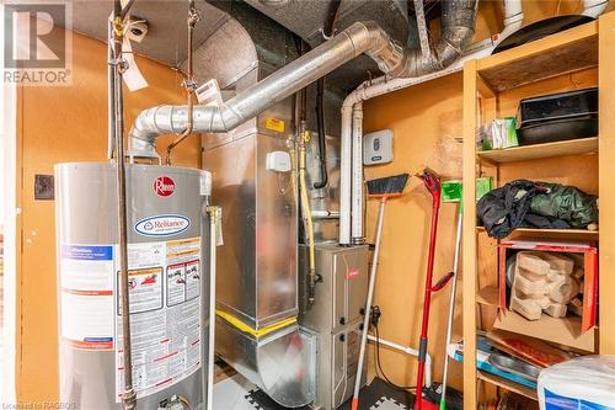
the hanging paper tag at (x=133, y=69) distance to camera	4.0 feet
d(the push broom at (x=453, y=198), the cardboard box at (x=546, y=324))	2.3 feet
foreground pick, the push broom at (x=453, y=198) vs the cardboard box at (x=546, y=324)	the cardboard box
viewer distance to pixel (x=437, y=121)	6.1 feet
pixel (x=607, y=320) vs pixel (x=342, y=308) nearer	pixel (x=607, y=320)
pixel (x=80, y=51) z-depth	5.1 feet
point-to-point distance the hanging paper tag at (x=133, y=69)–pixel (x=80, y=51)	1.9 feet
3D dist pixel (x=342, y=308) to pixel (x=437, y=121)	3.7 feet
